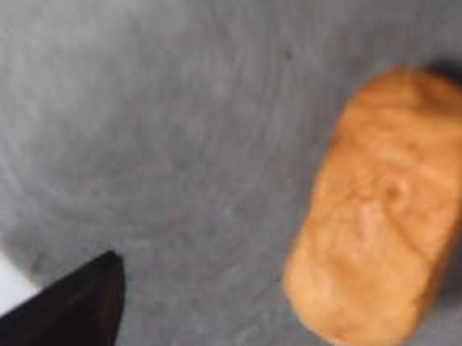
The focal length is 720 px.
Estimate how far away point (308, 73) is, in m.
0.28
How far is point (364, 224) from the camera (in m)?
0.22
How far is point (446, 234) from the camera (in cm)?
21.4
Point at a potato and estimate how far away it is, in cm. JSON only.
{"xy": [403, 173], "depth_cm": 21.8}
